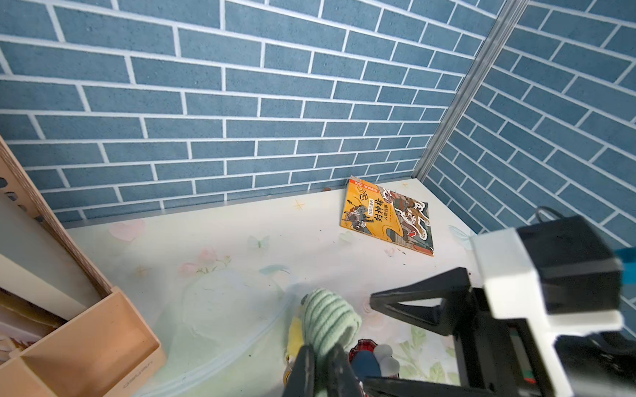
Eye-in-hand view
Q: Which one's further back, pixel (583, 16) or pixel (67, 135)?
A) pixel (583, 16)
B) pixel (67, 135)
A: A
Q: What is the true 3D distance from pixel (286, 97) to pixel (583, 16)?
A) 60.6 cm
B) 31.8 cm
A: A
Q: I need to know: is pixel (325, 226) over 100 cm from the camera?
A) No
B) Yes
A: A
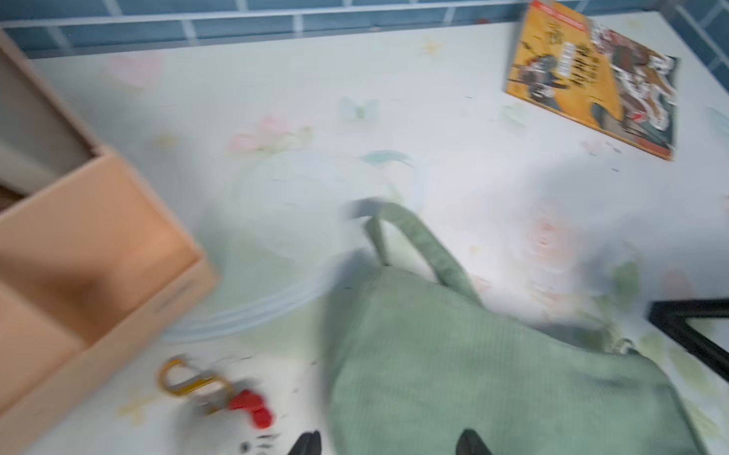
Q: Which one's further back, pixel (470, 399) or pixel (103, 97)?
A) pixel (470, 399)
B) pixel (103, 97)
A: B
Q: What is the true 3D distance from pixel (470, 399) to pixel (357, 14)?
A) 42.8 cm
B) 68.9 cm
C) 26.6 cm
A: A
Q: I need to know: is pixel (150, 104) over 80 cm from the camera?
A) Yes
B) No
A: B
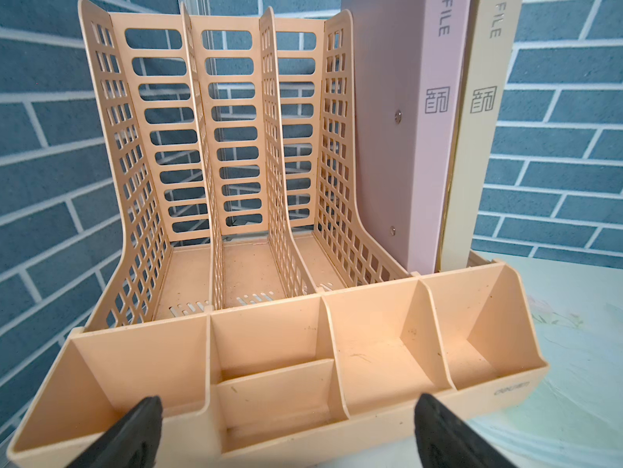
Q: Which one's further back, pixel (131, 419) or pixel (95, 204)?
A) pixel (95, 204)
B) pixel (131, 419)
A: A
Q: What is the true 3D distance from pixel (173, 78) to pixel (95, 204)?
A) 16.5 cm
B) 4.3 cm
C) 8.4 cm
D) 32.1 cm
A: A
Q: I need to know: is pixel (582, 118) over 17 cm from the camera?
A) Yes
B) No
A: A
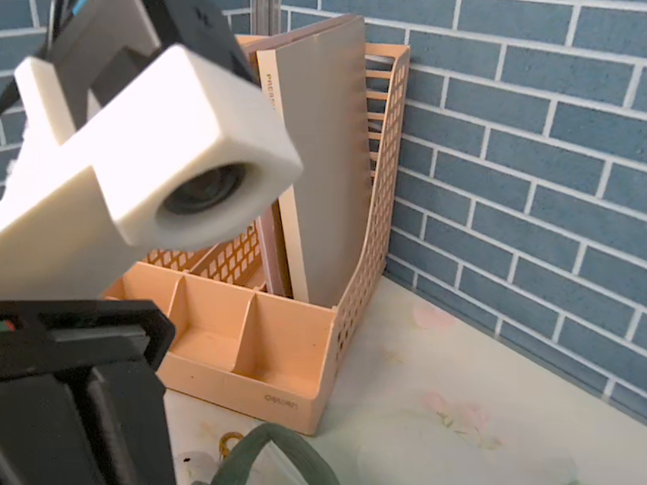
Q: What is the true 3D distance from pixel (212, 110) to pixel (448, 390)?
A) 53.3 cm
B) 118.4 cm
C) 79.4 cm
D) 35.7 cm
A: A
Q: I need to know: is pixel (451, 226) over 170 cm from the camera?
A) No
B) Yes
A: A
